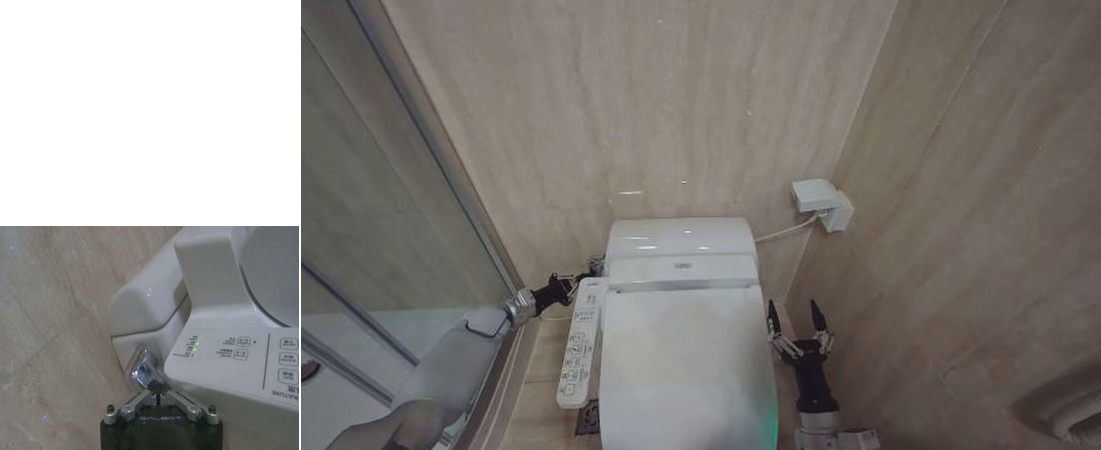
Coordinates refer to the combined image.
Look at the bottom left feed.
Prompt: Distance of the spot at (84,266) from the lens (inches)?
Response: 14.1 in

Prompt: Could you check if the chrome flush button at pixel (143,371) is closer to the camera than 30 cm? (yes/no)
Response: yes

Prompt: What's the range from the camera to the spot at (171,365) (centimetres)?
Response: 18.0 cm

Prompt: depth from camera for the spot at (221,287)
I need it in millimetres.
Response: 186 mm

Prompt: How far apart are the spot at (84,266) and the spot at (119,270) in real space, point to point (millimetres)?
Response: 81 mm

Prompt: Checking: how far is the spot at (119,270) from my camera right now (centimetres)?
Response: 36.8 cm

